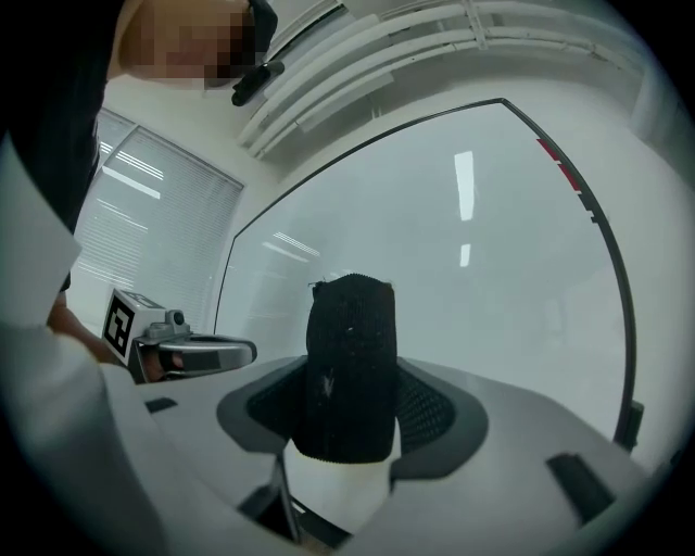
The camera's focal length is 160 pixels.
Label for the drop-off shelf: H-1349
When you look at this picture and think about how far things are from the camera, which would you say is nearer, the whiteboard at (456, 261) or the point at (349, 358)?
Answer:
The point at (349, 358)
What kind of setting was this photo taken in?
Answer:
It is an indoor room with a large whiteboard, pale walls and a window with blinds.
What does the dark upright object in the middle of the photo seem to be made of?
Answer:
Black fabric or felt-like material
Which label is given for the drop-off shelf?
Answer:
H-1349
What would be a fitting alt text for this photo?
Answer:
Fisheye view of a gripper holding a dark object in front of a whiteboard, with a person at the left.
